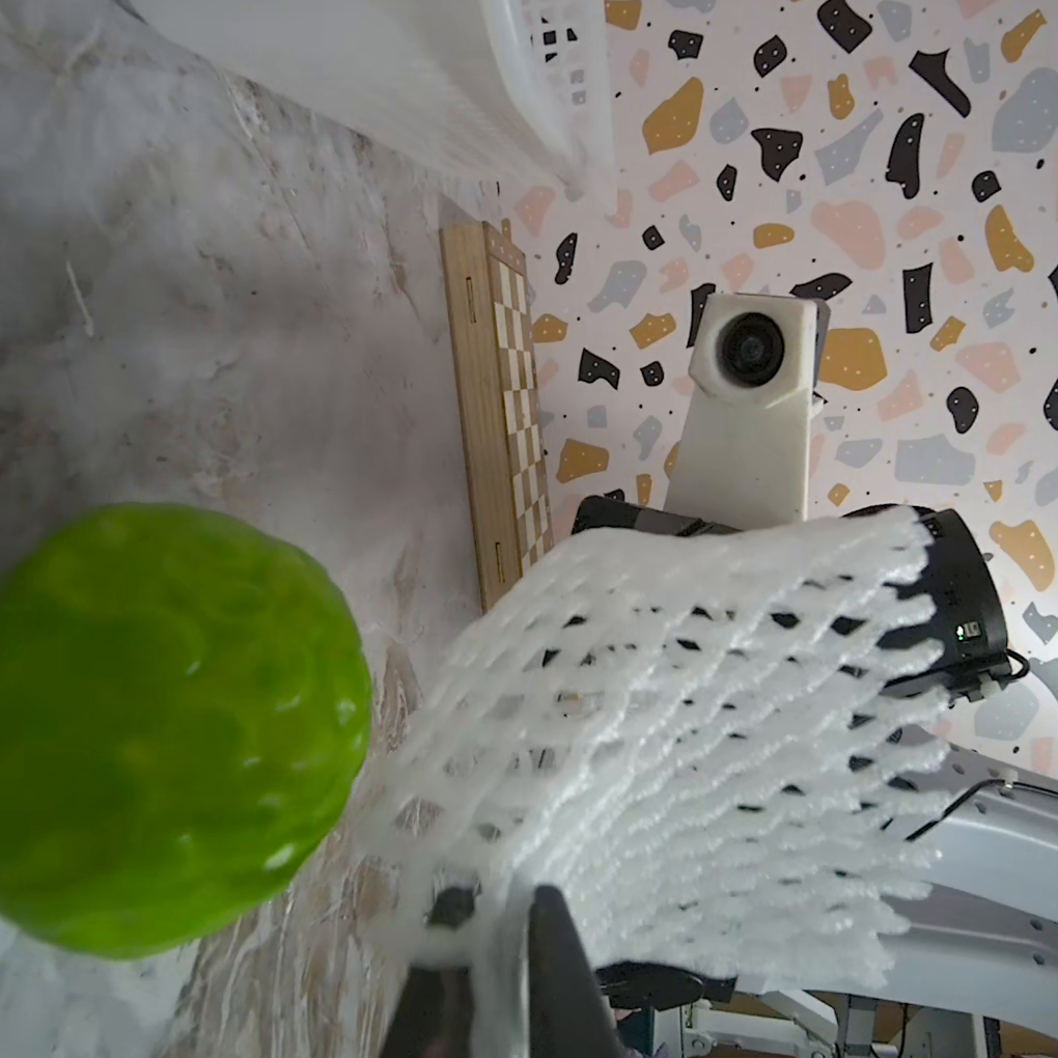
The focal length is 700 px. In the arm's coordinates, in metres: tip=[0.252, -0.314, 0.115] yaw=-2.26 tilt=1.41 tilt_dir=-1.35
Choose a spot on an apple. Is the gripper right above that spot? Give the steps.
Apple: pixel (138, 731)
Spot straight below the gripper: (174, 918)
Gap right in the picture ≈ -0.017 m
Gap up in the picture ≈ 0.024 m
Picture right, in the arm's axes = (cos(yaw), sin(yaw)) = (cos(-2.26), sin(-2.26)) = (-0.636, -0.772)
Picture up, in the arm's axes = (-sin(yaw), cos(yaw)) = (0.772, -0.636)
Move = gap right × picture right + gap up × picture up = -0.017 × (-0.636, -0.772) + 0.024 × (0.772, -0.636) = (0.029, -0.002) m
Target = tip + move = (0.252, -0.314) + (0.029, -0.002) = (0.281, -0.316) m
Distance to move = √(0.029² + (-0.002)²) = 0.029 m
Lined up (within 0.02 m)? 0.029 ≥ 0.02, so no
